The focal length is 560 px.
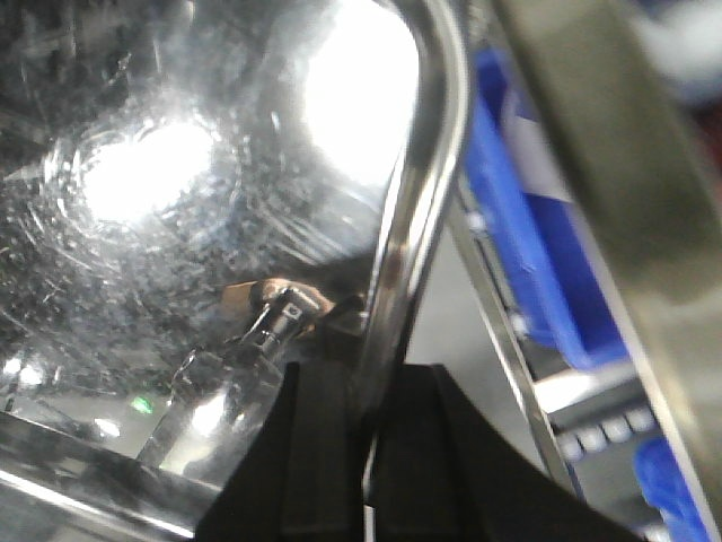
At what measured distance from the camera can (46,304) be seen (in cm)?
17.0

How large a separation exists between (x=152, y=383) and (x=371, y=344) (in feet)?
0.304

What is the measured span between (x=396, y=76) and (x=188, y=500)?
147 millimetres

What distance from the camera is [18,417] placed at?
185mm

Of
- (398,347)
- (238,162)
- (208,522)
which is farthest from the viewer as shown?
(238,162)

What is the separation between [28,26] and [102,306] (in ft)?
0.260

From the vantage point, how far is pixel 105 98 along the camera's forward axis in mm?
149

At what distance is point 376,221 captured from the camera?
0.138 metres

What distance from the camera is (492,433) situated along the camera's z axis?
0.087 meters

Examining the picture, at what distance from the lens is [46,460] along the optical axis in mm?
188

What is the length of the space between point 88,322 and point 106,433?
0.040 metres

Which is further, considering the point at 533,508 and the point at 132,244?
the point at 132,244

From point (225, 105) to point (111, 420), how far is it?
10.9cm

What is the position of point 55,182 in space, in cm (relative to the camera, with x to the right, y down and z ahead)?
(-8.5, -2.0, 15.8)

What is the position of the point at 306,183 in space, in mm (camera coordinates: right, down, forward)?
(-14, -18, 145)

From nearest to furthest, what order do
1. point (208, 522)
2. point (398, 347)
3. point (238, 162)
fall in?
point (208, 522), point (398, 347), point (238, 162)

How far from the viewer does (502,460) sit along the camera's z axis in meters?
0.078

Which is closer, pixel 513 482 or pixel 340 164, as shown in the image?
pixel 513 482

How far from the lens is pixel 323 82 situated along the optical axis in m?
0.137

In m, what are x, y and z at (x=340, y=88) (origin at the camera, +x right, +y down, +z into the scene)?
(-0.005, -0.040, 0.135)

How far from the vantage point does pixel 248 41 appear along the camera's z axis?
0.137 m

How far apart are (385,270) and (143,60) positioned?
83 mm

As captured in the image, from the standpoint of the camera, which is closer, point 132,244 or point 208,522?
point 208,522
